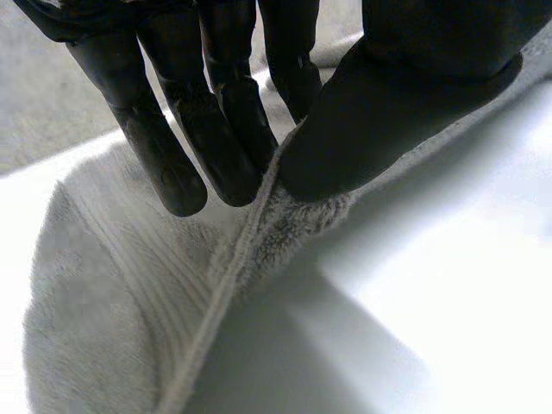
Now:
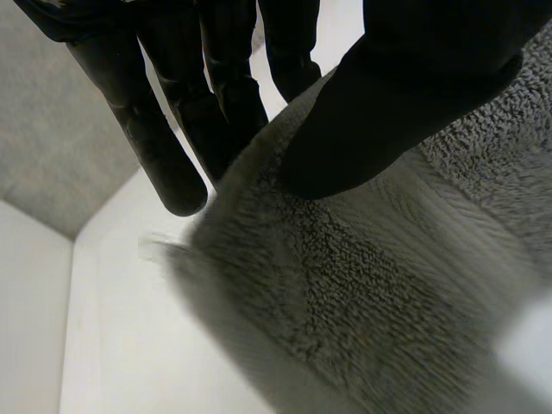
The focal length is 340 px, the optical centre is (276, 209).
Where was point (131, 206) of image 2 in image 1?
out of view
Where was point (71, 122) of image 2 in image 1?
out of view
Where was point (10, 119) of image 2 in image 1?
out of view
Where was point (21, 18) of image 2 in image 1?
out of view
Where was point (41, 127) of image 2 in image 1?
out of view
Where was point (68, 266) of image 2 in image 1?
out of view
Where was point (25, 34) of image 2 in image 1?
out of view
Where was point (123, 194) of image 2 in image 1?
out of view
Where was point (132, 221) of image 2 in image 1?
out of view
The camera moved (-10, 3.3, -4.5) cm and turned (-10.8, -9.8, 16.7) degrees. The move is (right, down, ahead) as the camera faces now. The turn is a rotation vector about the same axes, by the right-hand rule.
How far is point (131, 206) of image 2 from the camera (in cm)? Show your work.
Same point in image 1: out of view, so can't triangulate
Depth: about 59.2 cm
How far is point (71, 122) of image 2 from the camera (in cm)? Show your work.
Same point in image 1: out of view, so can't triangulate
Depth: about 61.4 cm
